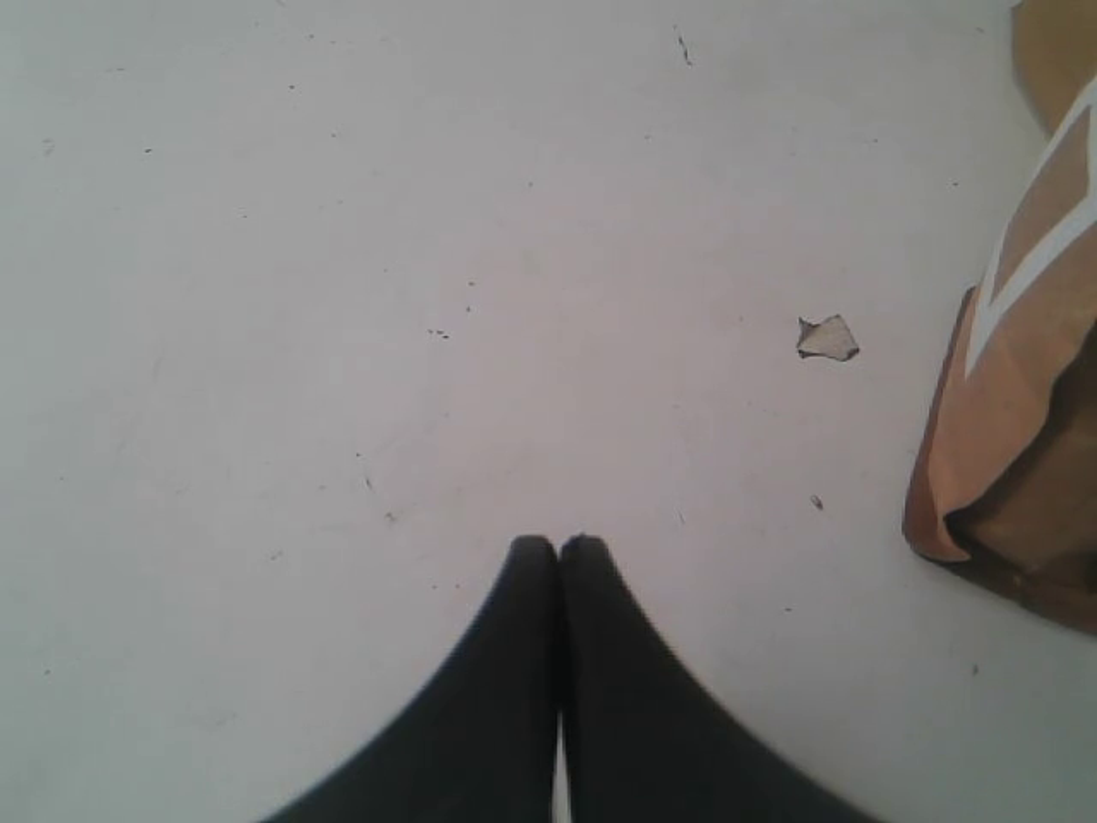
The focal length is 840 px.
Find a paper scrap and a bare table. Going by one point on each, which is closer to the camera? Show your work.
Paper scrap: pixel (827, 336), depth ≈ 27.8 cm
Bare table: pixel (345, 258), depth ≈ 32.7 cm
Compare the depths: 27.8 < 32.7
Answer: paper scrap
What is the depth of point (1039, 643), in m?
0.204
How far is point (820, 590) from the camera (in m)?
0.218
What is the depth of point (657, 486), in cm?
24.4
